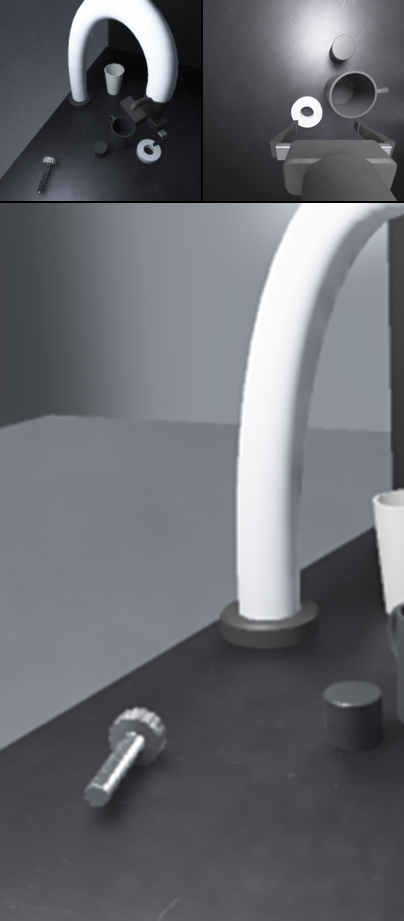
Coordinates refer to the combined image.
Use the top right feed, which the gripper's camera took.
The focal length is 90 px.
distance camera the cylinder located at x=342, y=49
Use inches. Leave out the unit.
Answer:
6
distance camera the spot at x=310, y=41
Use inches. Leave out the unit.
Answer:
8
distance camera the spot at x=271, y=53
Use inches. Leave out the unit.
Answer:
8
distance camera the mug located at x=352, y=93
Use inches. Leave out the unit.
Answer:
8
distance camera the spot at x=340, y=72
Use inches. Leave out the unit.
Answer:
8
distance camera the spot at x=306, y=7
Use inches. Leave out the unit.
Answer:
7
